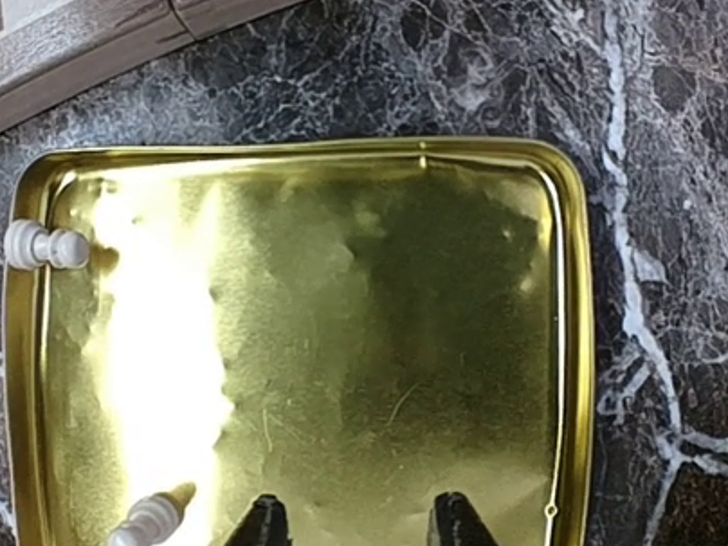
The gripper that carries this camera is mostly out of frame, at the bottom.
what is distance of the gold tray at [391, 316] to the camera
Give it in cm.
17.5 centimetres

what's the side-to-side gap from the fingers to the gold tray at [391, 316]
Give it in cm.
0.9 centimetres to the right

